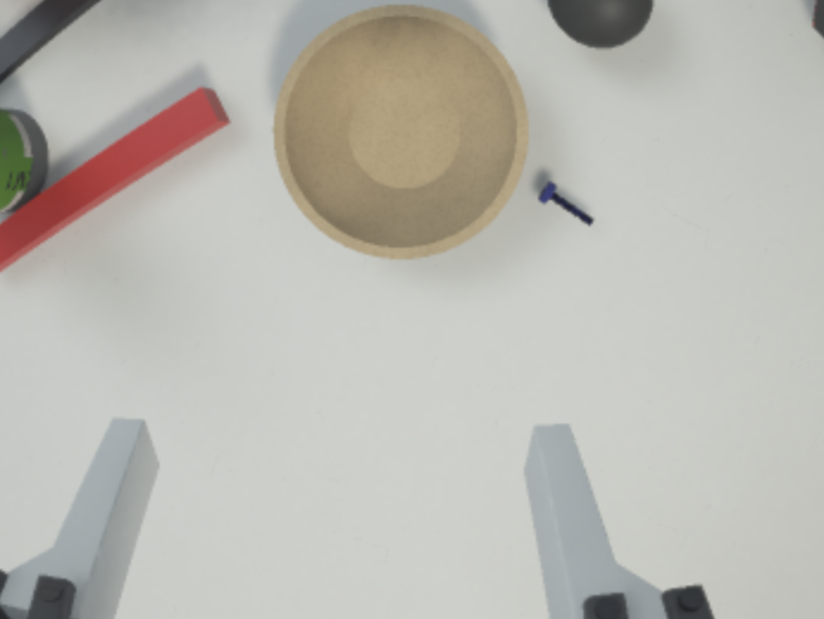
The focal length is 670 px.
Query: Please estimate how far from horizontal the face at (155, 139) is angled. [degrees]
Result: 1
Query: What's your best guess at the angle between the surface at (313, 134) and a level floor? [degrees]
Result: 47
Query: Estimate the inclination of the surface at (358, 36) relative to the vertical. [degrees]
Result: 36
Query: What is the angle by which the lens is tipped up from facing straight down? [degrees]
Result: 14
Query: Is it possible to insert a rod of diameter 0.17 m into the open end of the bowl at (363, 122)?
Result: No
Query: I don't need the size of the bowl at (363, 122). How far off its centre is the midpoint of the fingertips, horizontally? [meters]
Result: 0.07
